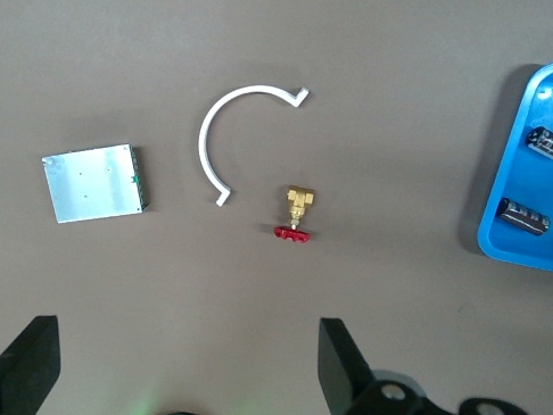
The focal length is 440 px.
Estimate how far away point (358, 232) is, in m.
0.63
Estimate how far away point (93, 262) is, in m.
0.69
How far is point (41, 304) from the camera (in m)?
0.71
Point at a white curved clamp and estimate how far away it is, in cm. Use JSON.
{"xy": [285, 96], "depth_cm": 58.4}
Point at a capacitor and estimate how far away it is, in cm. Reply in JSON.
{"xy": [510, 210], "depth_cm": 58.2}
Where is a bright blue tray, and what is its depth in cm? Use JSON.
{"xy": [539, 182], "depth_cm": 59.3}
